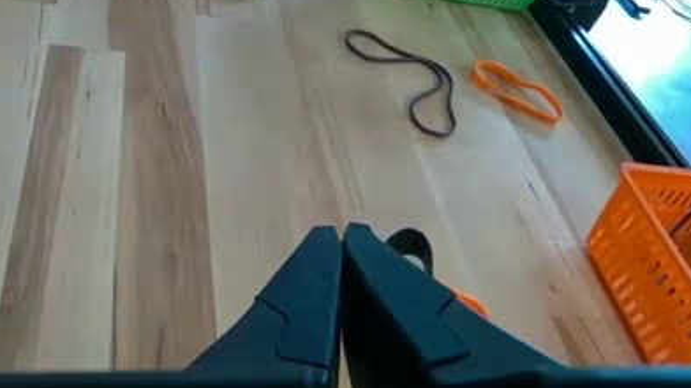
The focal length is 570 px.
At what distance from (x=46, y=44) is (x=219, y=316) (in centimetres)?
19.5

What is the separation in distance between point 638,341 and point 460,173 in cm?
13.0

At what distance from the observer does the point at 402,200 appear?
33.4 cm

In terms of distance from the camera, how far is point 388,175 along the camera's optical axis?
0.34 metres

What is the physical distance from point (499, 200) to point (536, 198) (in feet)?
0.10

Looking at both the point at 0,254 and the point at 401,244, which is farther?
the point at 401,244

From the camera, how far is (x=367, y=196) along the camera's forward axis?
12.88 inches

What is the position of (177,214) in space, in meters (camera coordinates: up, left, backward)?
(-0.010, 0.083, -0.276)

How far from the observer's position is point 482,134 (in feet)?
1.30

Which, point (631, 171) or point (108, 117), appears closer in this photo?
point (108, 117)

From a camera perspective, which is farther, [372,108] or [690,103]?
[690,103]

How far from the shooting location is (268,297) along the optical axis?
0.07m

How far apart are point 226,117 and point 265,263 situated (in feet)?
0.32

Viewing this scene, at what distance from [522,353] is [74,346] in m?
0.21

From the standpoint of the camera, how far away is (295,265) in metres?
0.09

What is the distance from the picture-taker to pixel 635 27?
2732 millimetres

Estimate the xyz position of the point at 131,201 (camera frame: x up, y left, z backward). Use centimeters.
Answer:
(-0.4, 10.4, -27.1)

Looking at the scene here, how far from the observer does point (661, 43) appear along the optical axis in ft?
8.92

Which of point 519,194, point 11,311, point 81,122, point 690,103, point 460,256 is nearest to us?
point 11,311

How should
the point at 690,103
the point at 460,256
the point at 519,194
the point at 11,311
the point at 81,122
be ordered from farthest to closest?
the point at 690,103 > the point at 519,194 > the point at 460,256 > the point at 81,122 > the point at 11,311

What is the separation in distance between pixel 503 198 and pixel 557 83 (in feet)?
0.53

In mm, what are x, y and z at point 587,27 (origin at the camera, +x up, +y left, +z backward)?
(161, -233, -563)

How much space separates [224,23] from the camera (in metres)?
0.38
